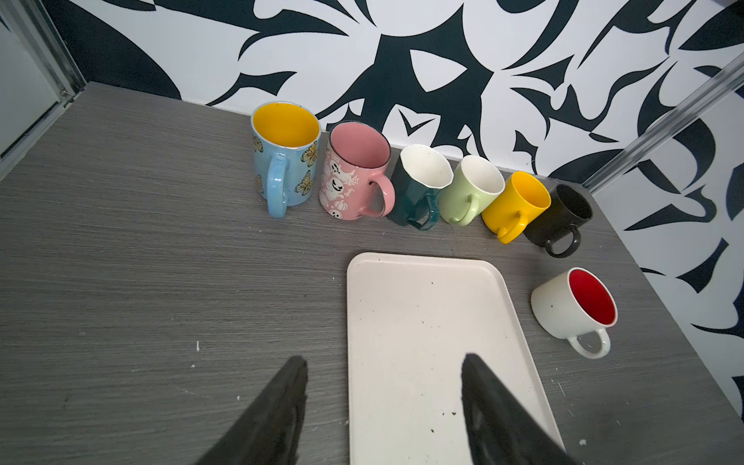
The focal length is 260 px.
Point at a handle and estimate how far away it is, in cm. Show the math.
Pixel: (277, 167)
Edge pixels: (275, 217), (277, 153)
Span in the image = √((277 − 275)² + (217 − 153)²) = 64 px
True span ≈ 7.5 cm
Depth = focal length × true span / span in the image = 260 × 7.5 / 64 = 30.5 cm
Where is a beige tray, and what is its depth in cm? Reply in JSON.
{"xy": [430, 309], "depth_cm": 38.0}
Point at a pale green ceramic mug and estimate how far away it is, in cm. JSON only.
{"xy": [469, 188], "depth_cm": 41.2}
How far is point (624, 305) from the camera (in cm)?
52.2
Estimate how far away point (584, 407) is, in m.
0.38
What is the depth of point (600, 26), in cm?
46.2
